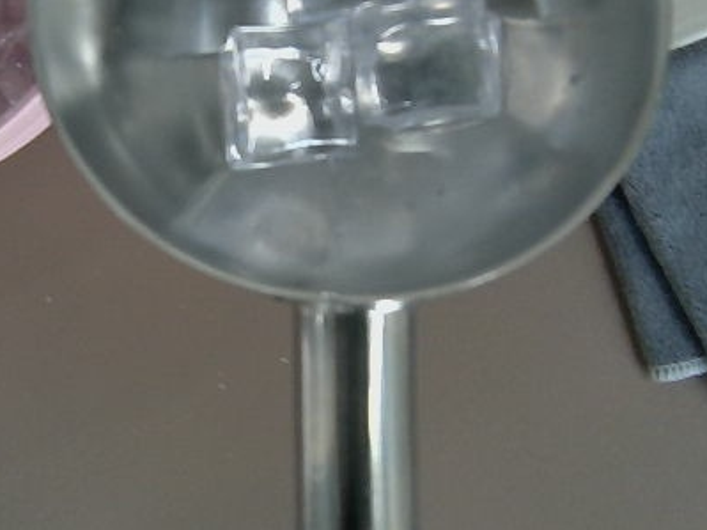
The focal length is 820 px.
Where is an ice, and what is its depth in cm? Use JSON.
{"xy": [287, 82], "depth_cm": 14.2}
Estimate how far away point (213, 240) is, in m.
0.134
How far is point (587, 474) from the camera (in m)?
0.297
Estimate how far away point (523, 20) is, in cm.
14.6
